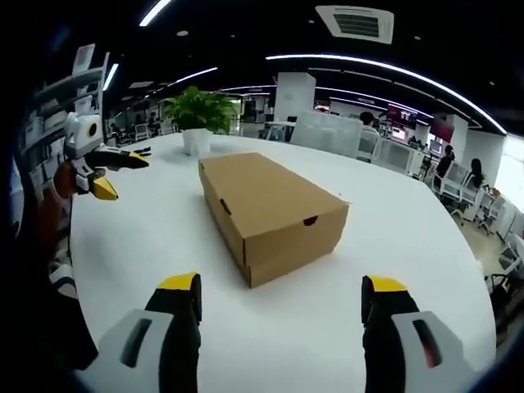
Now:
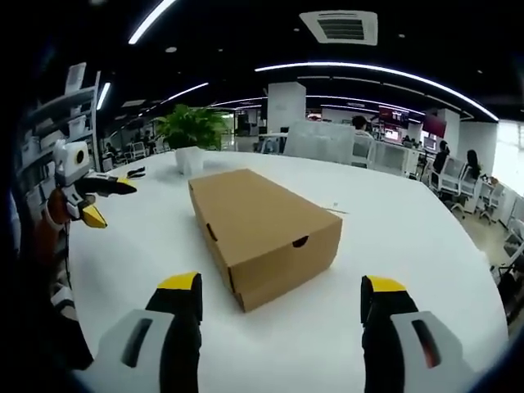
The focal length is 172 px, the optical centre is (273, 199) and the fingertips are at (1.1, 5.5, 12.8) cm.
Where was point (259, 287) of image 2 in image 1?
[267, 262]
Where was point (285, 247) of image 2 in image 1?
[297, 224]
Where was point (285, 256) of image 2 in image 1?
[295, 233]
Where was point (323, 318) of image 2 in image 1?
[326, 300]
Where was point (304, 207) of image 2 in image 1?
[313, 191]
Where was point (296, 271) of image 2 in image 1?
[303, 250]
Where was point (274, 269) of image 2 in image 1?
[284, 245]
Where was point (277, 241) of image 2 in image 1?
[289, 218]
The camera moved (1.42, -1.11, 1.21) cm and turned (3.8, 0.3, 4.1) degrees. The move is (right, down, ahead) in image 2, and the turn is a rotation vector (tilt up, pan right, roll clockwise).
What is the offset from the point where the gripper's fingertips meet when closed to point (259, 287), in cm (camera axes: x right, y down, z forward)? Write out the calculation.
Match in image 1: (267, 262)
Lens distortion: too large to triangulate
Depth by eye ≈ 17.2 cm
Right of the camera ≈ -1.6 cm
Down from the camera ≈ 9.7 cm
Offset = (right, down, depth) - fingertips = (-1.6, 9.7, 17.2) - (1.1, 5.5, 12.8) = (-2.7, 4.2, 4.4) cm
If I closed now, would that point be between the fingertips? no
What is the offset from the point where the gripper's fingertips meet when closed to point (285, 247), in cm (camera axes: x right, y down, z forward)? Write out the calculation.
Match in image 1: (297, 224)
Lens distortion: too large to triangulate
Depth by eye ≈ 17.1 cm
Right of the camera = (x - centre x) · depth / focal length = (285 - 273) · 17.1 / 172 = 1.2 cm
Down from the camera = (y - centre y) · depth / focal length = (247 - 199) · 17.1 / 172 = 4.8 cm
Offset = (right, down, depth) - fingertips = (1.2, 4.8, 17.1) - (1.1, 5.5, 12.8) = (0.1, -0.7, 4.3) cm
If I closed now, would that point be between the fingertips? no
